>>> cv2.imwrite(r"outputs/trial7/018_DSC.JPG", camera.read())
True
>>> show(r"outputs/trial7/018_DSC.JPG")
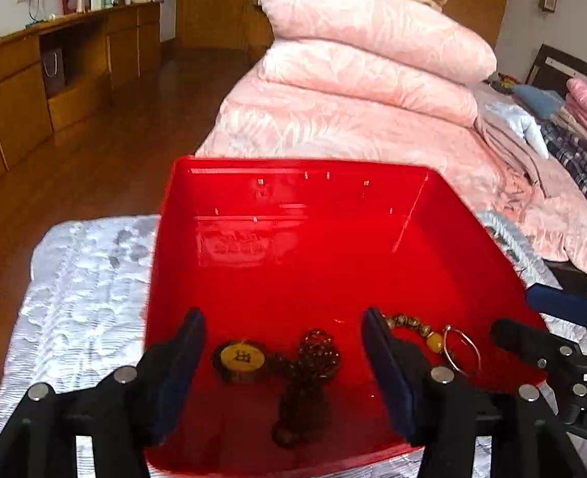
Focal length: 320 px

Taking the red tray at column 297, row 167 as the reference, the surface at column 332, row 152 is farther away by 14 inches.
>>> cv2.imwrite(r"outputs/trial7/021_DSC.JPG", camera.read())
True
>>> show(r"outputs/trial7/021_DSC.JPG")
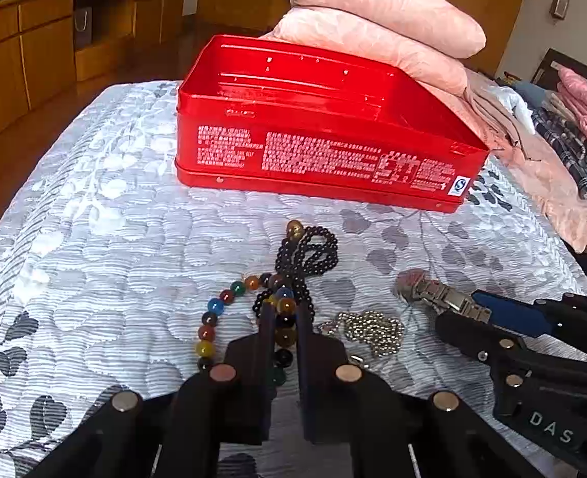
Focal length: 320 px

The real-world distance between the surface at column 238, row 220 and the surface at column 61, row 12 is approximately 68 inches.
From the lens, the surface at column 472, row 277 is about 8 inches away.
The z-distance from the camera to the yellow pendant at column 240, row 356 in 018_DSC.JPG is 8 inches.
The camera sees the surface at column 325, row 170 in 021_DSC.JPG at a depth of 9 inches.
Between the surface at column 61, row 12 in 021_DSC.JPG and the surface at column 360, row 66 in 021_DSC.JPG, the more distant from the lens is the surface at column 61, row 12 in 021_DSC.JPG.
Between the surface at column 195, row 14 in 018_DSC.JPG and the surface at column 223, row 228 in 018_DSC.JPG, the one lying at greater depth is the surface at column 195, row 14 in 018_DSC.JPG.
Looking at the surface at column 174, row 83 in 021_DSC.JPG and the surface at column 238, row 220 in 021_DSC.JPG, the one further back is the surface at column 174, row 83 in 021_DSC.JPG.
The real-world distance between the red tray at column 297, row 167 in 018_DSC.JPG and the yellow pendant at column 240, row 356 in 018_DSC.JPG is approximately 6 inches.
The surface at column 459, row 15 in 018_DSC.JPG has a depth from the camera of 91 inches.
